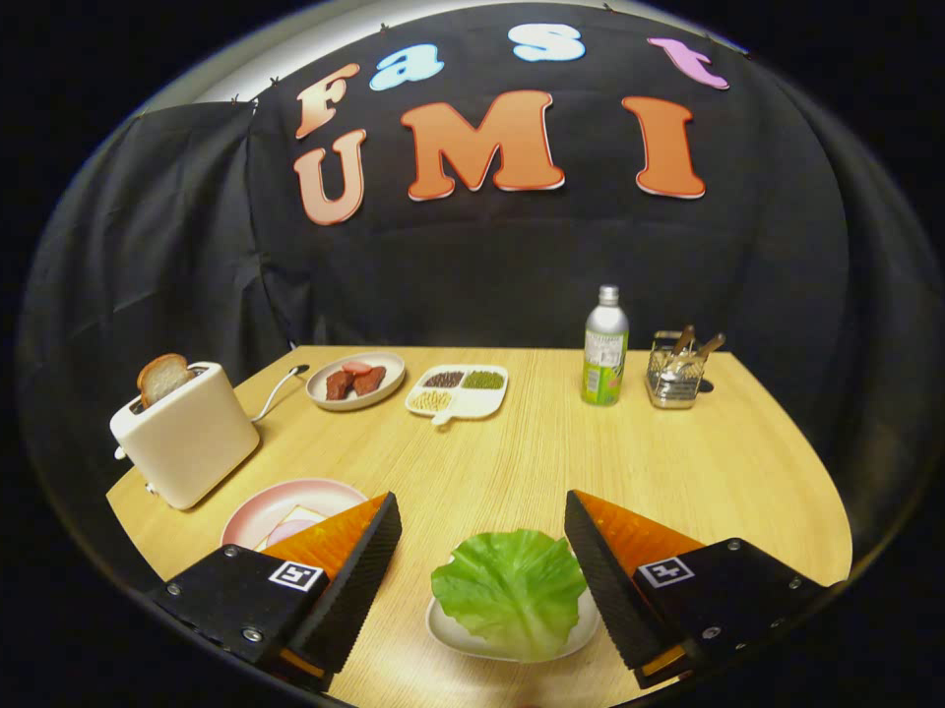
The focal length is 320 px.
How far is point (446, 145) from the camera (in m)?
0.603
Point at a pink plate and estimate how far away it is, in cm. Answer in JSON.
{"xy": [324, 495], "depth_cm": 31.0}
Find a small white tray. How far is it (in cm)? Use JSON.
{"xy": [472, 401], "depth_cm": 48.8}
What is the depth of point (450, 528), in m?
0.287
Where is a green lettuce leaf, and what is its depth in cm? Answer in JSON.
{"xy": [508, 588], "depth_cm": 19.0}
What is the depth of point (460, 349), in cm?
69.8
